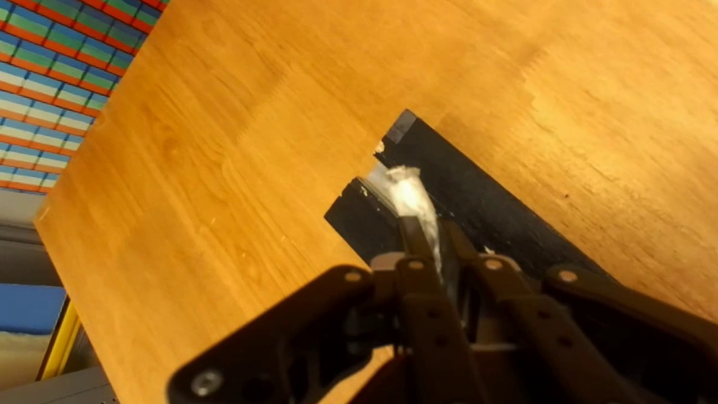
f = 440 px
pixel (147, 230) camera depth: 374 millimetres
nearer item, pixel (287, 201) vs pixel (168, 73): pixel (287, 201)
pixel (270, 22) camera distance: 329 millimetres
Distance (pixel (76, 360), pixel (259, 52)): 944 millimetres
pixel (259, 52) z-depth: 331 millimetres
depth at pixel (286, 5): 323 millimetres
